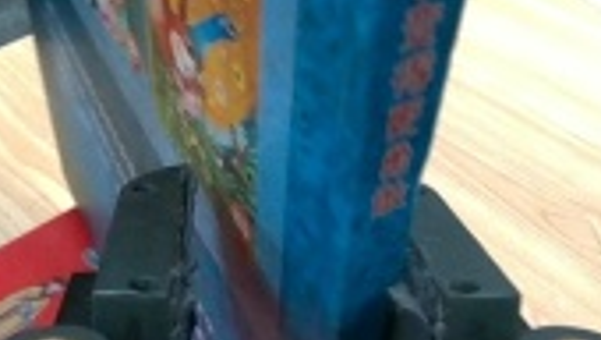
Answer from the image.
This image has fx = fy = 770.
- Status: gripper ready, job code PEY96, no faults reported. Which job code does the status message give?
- PEY96
- Would you say the book at pixel x=238, y=23 lies more than 40 mm from where the camera is? Return a boolean.
- true
- How far is it from the spot at pixel x=132, y=47 over to the spot at pixel x=539, y=316?
- approximately 236 mm
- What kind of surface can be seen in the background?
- It is a light surface with a wood-grain look.
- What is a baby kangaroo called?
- A joey
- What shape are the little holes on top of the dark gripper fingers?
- Round
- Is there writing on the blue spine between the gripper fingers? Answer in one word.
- Yes
- How far does the spot at pixel x=433, y=54 sit from the book at pixel x=238, y=23?
- approximately 24 mm
